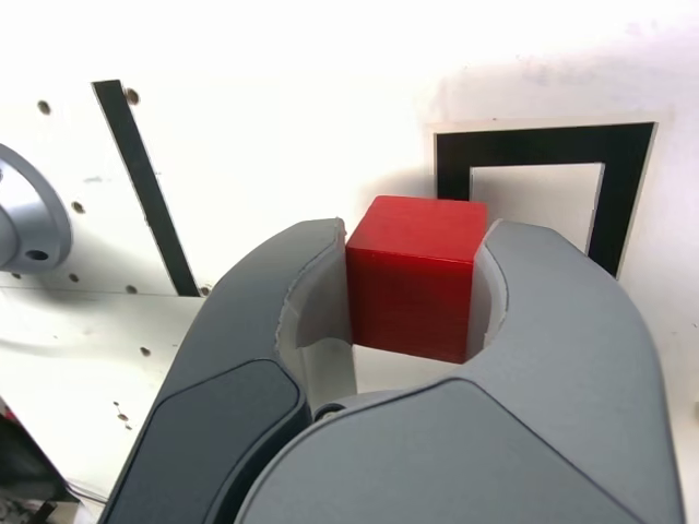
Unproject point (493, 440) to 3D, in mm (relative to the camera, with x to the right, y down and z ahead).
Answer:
(20, 24, 57)

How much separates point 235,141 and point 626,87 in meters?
0.194

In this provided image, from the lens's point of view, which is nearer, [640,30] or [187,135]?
[640,30]

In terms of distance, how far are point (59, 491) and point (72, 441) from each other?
99.9 centimetres

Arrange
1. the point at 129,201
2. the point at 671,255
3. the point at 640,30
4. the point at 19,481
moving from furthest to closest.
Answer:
the point at 19,481, the point at 129,201, the point at 671,255, the point at 640,30

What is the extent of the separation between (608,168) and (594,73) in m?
0.046

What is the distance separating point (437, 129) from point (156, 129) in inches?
6.31

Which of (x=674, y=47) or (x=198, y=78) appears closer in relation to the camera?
(x=674, y=47)

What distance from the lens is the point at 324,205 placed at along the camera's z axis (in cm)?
24.9

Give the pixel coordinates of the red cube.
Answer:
(415, 276)

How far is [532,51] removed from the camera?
0.186 meters

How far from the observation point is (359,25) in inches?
7.71

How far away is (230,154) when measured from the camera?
245 millimetres

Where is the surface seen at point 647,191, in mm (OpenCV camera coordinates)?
(146, -35, 205)

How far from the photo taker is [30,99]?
0.256 m

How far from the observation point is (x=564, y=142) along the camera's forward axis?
20.2 centimetres

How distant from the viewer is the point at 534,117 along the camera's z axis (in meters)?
0.199

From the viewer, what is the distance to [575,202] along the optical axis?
0.216 metres
